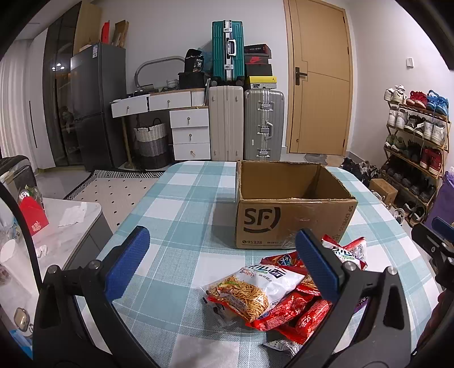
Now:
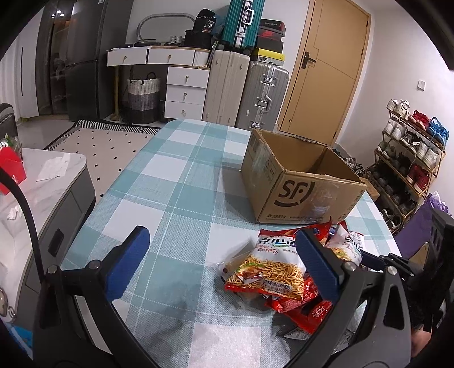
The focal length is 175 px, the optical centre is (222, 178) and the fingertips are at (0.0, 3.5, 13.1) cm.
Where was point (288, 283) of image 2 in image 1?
[246, 302]
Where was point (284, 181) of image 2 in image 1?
[244, 209]
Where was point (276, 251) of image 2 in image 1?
[253, 274]
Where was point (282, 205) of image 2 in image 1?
[253, 232]
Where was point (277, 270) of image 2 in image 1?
[245, 290]
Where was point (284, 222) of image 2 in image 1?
[262, 248]
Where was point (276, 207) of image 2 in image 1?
[247, 233]
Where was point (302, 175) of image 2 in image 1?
[262, 202]
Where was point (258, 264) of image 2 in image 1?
[236, 283]
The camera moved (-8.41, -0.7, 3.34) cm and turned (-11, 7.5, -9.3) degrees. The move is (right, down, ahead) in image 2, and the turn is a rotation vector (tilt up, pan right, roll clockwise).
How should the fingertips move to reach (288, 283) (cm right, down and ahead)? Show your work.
Same point in image 1: (246, 302)
Lens distortion: too large to triangulate
Estimated depth ≈ 15.7 cm
Right of the camera ≈ 7.3 cm
Down from the camera ≈ 11.6 cm
From the fingertips = (right, down, depth) − fingertips = (7.3, 11.6, 15.7) − (0.0, 3.5, 13.1) = (7.3, 8.1, 2.6) cm
Would the fingertips close on that exact spot? no
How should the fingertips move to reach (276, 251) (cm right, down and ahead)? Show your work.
Same point in image 1: (253, 274)
Lens distortion: too large to triangulate
Estimated depth ≈ 20.0 cm
Right of the camera ≈ 6.8 cm
Down from the camera ≈ 9.2 cm
From the fingertips = (right, down, depth) − fingertips = (6.8, 9.2, 20.0) − (0.0, 3.5, 13.1) = (6.8, 5.7, 6.9) cm
Would the fingertips close on that exact spot? no
